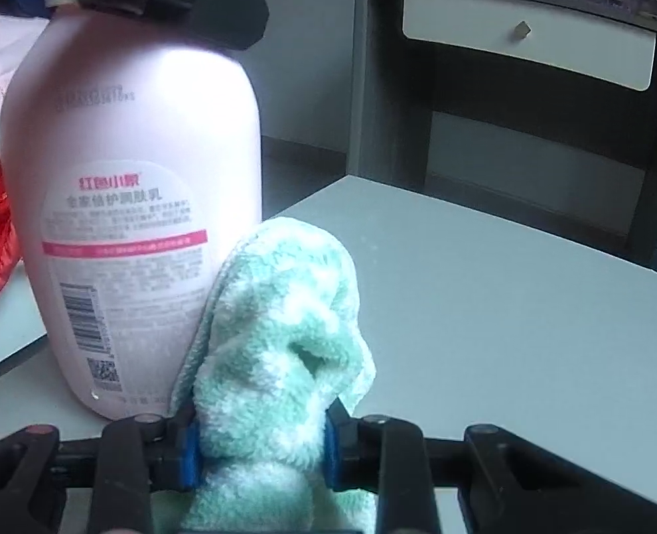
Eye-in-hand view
Q1. Is the gap between the camera and the surface at (417,182) smaller than 1 m? (Y/N)
A1. N

Q2. Work out which of the surface at (267,430) and the surface at (568,84) is closer to the camera. Answer in a sentence.
A2. Comparing how far the surface at (267,430) and the surface at (568,84) are from the camera, the nearer is the surface at (267,430).

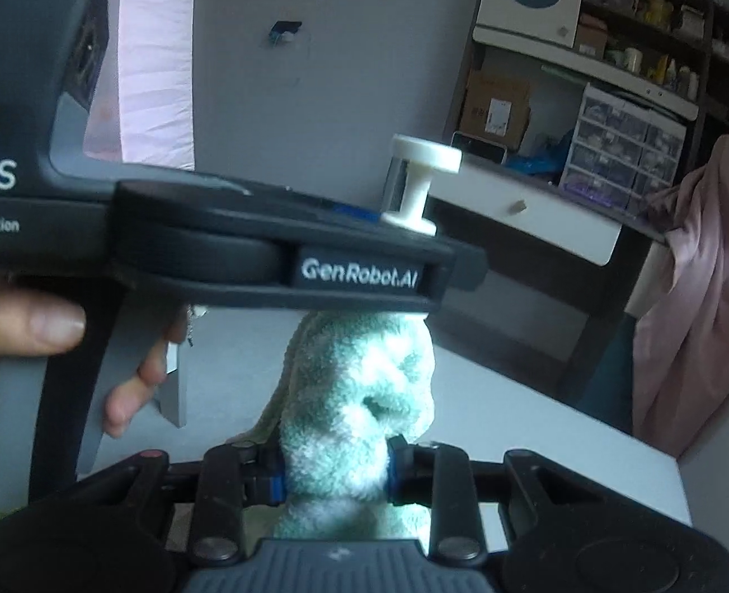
Q3. Is the gap between the camera and the surface at (203,26) smaller than 3 m? (Y/N)
A3. Y

Q4. Work out which of the surface at (284,71) and the surface at (628,395) is closer to the camera. Answer in a sentence.
A4. Comparing how far the surface at (284,71) and the surface at (628,395) are from the camera, the nearer is the surface at (628,395).

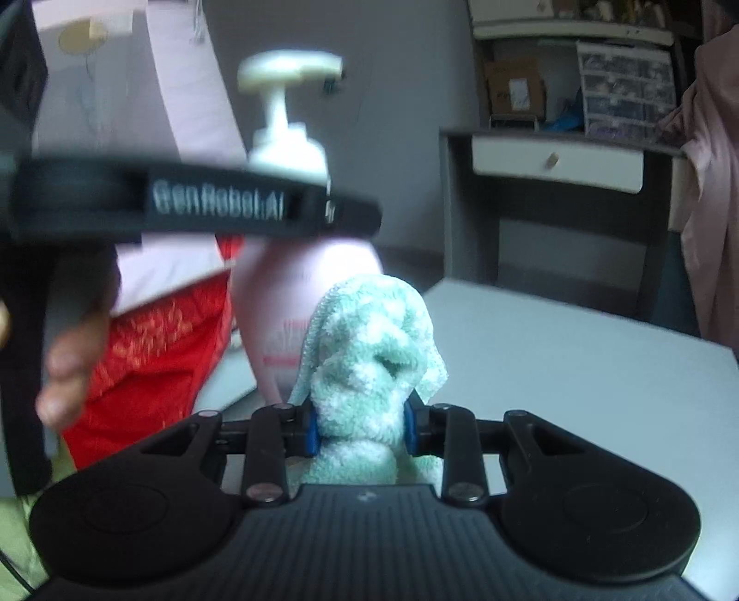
Q5. Is the gap between the camera and the surface at (510,107) smaller than 3 m? (Y/N)
A5. Y

Q6. Work out which of the surface at (456,337) and the surface at (170,572) is closer to the camera. Answer in a sentence.
A6. Comparing how far the surface at (456,337) and the surface at (170,572) are from the camera, the nearer is the surface at (170,572).

